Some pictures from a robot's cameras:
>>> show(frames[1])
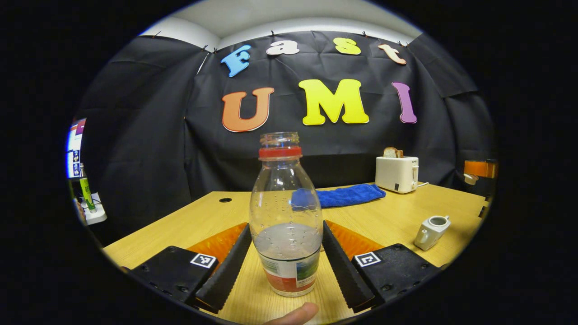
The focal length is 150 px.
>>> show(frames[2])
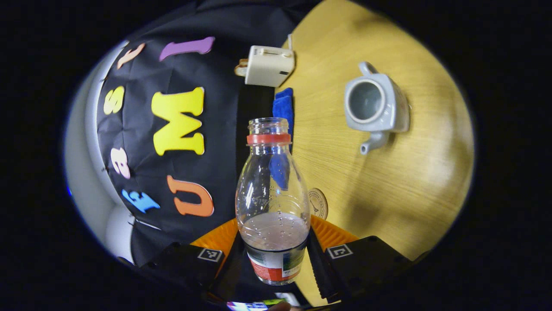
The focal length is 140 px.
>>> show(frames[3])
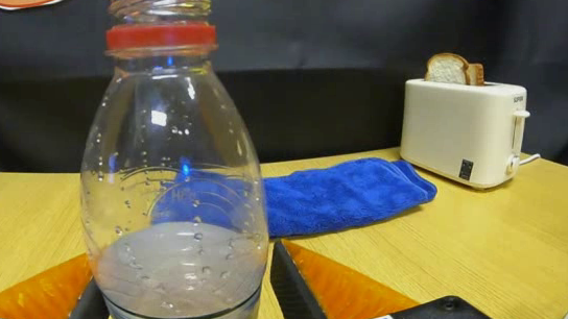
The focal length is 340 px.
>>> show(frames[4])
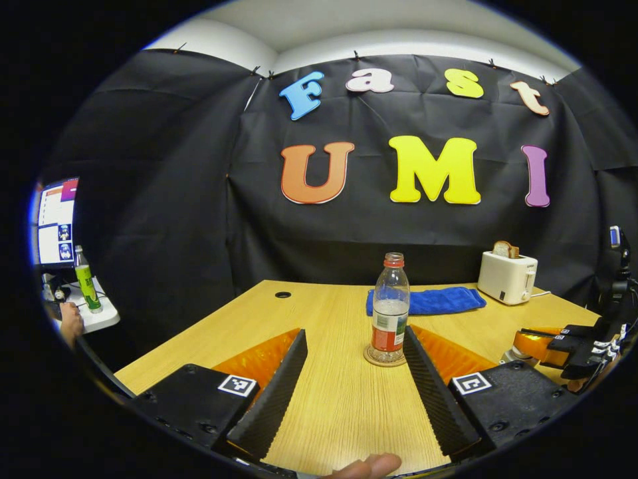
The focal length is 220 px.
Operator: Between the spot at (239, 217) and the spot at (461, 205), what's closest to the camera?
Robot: That's the spot at (461, 205).
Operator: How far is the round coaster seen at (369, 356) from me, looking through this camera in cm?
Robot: Its depth is about 30.7 centimetres.
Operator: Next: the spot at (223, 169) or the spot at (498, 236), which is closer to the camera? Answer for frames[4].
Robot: That's the spot at (498, 236).
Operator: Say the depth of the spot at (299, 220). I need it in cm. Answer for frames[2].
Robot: Somewhere near 8.5 centimetres.
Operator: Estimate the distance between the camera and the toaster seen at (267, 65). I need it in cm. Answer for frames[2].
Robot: 32.2 centimetres, roughly.
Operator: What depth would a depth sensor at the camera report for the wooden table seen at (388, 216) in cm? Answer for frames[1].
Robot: Its depth is about 28.8 centimetres.
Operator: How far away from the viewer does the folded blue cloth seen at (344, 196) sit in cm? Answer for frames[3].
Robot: The camera is 38.6 centimetres from the folded blue cloth seen at (344, 196).
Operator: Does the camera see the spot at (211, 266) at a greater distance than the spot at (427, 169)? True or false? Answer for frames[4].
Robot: true
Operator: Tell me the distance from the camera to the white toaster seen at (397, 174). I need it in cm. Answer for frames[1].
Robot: Depth: 44.0 centimetres.
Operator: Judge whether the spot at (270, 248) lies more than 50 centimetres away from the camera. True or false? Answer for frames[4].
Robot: true
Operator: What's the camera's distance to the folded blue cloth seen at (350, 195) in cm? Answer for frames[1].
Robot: Depth: 45.7 centimetres.
